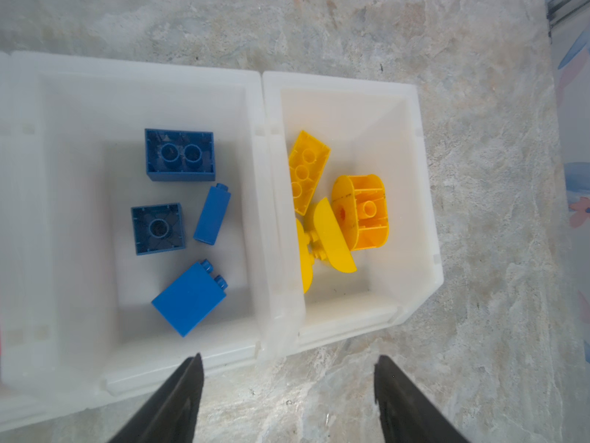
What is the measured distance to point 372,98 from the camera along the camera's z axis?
0.184 m

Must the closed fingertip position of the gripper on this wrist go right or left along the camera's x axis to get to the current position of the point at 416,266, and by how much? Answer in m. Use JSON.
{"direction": "right", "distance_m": 0.098}

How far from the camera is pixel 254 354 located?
0.575 ft

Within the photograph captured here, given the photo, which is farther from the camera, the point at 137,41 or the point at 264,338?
the point at 137,41

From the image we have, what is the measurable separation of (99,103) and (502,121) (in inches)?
17.45

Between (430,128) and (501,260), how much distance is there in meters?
0.179

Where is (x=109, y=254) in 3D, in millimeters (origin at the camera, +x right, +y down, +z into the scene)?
(-135, 23, 177)

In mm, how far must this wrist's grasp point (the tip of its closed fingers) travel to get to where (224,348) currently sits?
90

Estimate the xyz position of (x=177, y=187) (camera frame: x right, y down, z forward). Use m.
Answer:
(-0.098, -0.026, 0.205)

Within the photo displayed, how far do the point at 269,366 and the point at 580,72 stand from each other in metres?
0.632

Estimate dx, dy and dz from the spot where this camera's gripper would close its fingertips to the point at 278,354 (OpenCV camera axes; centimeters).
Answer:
(-0.9, 3.8, 8.7)

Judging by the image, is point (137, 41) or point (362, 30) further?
point (362, 30)

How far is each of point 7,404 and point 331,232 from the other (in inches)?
8.59

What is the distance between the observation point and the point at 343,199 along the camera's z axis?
22.1 cm

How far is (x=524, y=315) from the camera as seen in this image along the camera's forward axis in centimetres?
32.2

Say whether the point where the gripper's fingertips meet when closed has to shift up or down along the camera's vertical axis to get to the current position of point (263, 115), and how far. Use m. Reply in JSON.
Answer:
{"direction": "up", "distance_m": 0.113}

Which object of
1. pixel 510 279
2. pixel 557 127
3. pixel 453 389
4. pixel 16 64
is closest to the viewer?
pixel 16 64

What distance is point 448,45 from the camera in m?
0.323

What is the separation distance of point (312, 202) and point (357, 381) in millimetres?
169

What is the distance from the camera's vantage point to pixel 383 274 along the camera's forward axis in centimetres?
23.4

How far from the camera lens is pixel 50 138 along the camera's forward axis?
121 mm

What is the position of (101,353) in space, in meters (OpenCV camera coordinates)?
(-0.119, 0.076, 0.148)

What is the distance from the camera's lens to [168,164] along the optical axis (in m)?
0.186

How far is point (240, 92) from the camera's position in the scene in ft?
0.508

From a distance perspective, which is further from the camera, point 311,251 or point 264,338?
point 311,251

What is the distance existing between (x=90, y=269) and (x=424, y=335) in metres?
0.305

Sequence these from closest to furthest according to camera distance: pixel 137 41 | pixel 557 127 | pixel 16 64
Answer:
1. pixel 16 64
2. pixel 137 41
3. pixel 557 127
